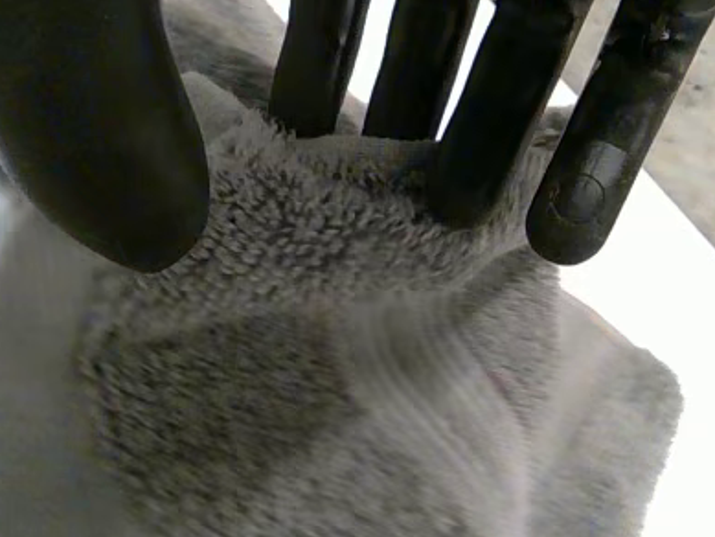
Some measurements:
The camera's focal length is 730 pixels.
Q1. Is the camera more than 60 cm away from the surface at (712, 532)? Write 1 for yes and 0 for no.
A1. 0

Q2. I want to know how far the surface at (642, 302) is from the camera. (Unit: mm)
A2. Somewhere near 504 mm.

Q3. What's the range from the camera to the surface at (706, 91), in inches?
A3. Depth: 23.9 in.

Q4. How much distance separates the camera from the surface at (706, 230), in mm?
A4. The surface at (706, 230) sits about 633 mm away.

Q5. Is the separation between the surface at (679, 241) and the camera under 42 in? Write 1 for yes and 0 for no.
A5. 1

